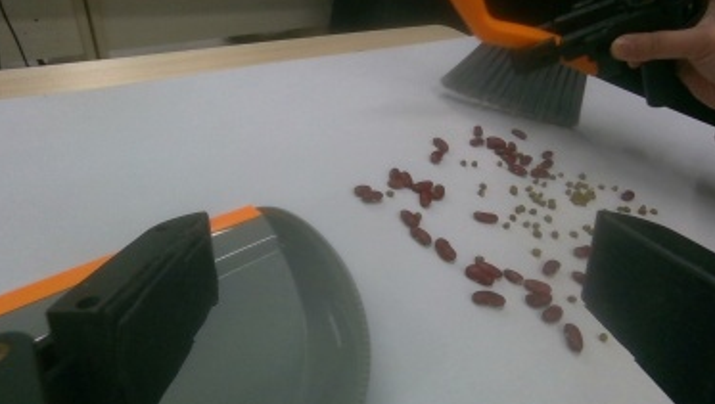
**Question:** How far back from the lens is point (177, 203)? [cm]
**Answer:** 24.6

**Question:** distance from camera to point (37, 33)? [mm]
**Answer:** 1146

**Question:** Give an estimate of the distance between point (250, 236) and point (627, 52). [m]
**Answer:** 0.314

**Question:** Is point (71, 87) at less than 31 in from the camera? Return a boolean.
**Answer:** true

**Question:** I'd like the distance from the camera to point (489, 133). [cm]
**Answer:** 38.4

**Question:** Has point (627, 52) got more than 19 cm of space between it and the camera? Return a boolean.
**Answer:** true

